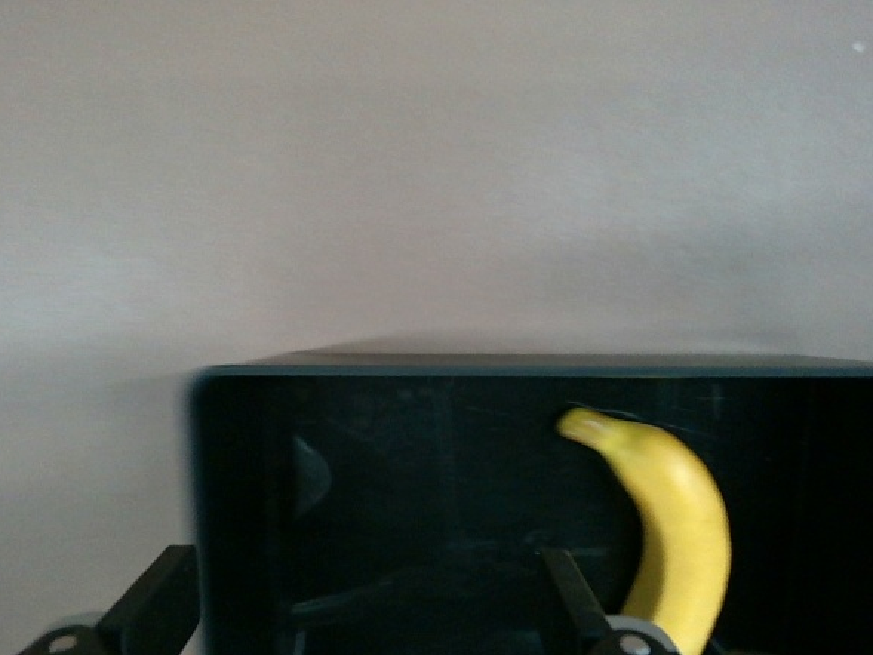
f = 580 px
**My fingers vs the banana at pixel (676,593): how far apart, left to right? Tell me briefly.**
Probably 14.8 centimetres right.

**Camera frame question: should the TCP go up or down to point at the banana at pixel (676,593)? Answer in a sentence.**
Camera frame says down.

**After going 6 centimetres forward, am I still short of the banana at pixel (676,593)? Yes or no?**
yes

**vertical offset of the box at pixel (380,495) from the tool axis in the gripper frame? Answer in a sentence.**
It's 2.6 centimetres down.

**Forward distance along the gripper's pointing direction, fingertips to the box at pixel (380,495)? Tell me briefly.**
15.4 centimetres ahead.

